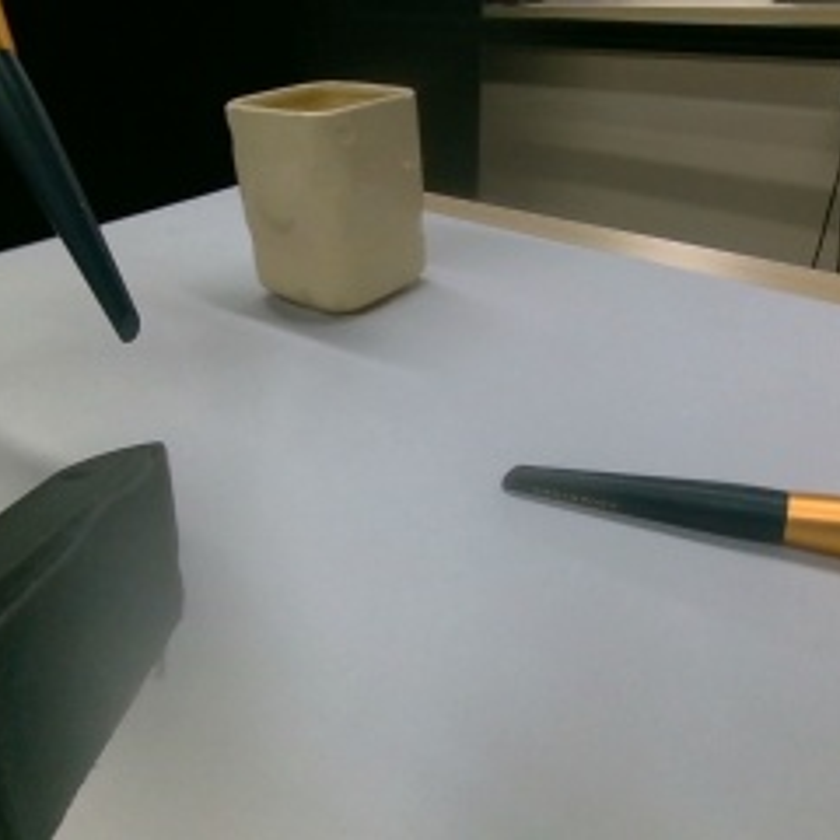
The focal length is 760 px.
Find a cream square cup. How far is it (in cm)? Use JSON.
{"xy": [327, 134], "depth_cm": 36.8}
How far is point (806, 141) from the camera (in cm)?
135.0
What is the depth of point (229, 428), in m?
0.33
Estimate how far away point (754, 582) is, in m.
0.24
